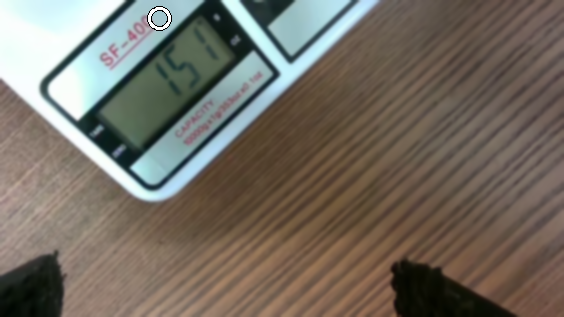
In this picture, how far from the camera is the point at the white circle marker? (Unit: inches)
5 inches
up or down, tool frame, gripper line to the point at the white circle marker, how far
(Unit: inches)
Up: 2 inches
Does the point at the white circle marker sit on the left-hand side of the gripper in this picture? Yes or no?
Yes
